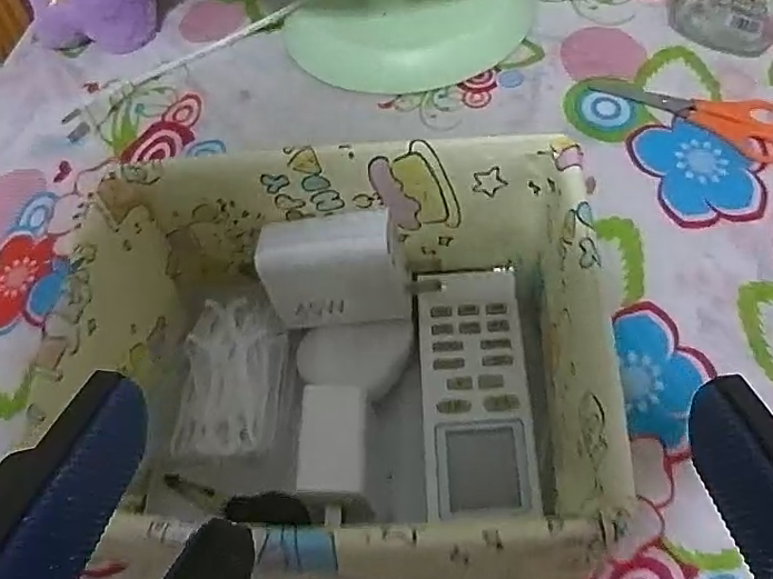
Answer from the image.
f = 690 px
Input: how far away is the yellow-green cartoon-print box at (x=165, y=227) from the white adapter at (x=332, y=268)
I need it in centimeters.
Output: 8.4
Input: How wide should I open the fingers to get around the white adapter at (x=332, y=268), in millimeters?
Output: 60
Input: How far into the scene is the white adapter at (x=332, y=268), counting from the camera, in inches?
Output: 10.7
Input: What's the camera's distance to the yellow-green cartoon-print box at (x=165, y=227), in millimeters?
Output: 295
